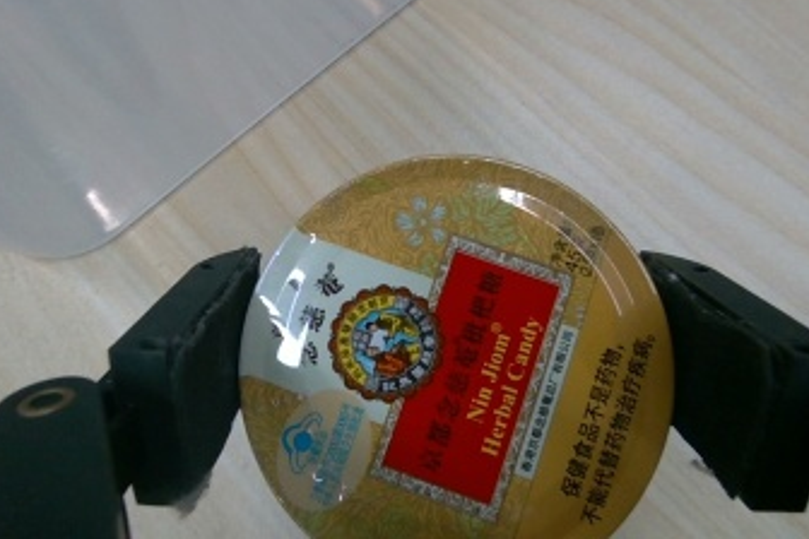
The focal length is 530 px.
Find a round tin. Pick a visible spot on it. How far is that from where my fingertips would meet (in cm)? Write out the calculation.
Where the fingertips would meet: pixel (440, 280), depth ≈ 11.2 cm
Round tin: pixel (458, 352), depth ≈ 7.3 cm
Forward = object depth − fingertip depth = 7.3 − 11.2 = -3.9 cm
Right of the fingertips ≈ 0.0 cm
Down from the fingertips ≈ 0.8 cm
Distance = √(forward² + right² + down²) = √((-3.9)² + 0.0² + 0.8²) = 4.0 cm
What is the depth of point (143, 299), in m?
0.144
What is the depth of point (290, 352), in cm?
7.4
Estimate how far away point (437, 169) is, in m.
0.077
